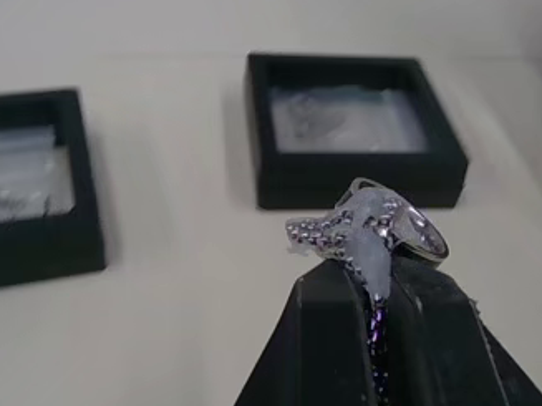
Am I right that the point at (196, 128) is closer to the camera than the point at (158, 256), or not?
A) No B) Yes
A
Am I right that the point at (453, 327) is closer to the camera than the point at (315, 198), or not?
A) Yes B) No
A
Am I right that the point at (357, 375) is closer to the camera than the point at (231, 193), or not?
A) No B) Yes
B
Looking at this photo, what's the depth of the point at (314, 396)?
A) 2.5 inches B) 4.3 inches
A
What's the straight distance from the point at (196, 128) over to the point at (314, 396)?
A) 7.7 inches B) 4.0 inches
A
